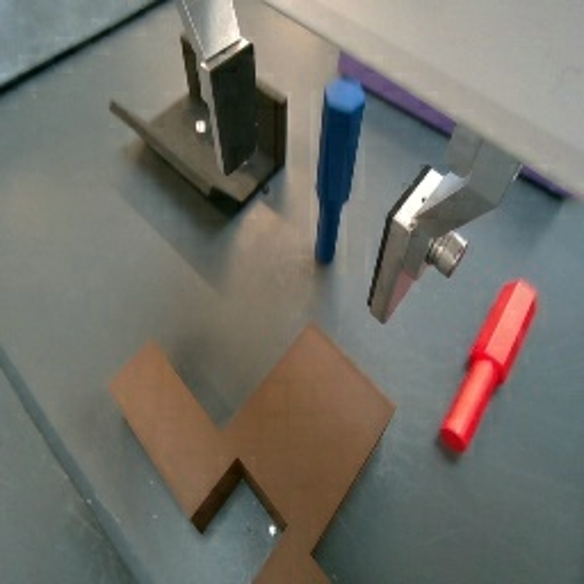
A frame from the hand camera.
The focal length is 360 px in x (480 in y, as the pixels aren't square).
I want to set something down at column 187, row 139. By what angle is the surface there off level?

approximately 0°

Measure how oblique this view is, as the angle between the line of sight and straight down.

approximately 35°

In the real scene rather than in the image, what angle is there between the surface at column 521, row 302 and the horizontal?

approximately 1°

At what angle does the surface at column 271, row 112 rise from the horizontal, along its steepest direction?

approximately 89°

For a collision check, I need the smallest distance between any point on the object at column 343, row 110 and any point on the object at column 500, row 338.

approximately 9.9 cm

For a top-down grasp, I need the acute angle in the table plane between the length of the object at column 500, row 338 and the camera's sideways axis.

approximately 48°

